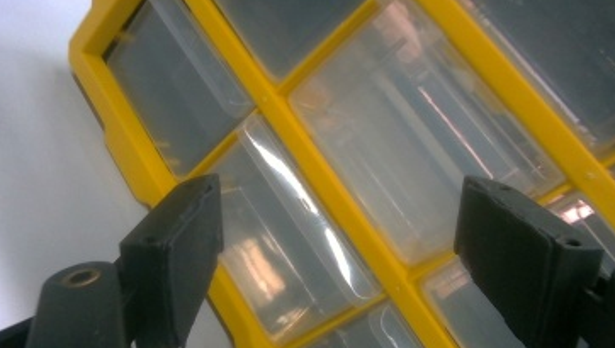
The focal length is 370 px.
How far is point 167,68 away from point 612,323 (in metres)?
0.250

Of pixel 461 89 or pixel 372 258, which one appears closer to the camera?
pixel 461 89

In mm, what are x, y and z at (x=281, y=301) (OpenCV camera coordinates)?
(-16, 76, 220)

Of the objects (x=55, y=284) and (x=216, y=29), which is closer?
(x=55, y=284)

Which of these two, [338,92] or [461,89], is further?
[338,92]

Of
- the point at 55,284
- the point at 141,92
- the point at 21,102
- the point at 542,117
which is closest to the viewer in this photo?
the point at 55,284

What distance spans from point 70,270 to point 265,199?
0.517ft

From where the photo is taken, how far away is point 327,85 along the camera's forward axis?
20.2 cm

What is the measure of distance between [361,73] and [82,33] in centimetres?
19.7

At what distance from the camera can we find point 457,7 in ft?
0.535

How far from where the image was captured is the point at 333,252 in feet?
0.638

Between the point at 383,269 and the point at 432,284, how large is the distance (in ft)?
0.082

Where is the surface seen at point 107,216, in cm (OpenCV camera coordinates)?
(-12.0, 2.6, 22.1)

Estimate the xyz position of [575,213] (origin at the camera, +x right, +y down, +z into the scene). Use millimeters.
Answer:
(111, 16, 152)

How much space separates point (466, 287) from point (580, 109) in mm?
94

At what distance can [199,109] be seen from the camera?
0.234 m

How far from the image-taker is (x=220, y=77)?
0.215 meters

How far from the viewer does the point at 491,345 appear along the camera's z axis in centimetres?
17.3

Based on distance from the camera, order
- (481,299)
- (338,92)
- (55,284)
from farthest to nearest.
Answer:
(338,92) > (481,299) > (55,284)

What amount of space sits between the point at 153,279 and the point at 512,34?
0.575 feet

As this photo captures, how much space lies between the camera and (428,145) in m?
0.183

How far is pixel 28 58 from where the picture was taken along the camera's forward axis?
0.808 feet

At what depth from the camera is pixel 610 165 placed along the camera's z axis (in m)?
0.150
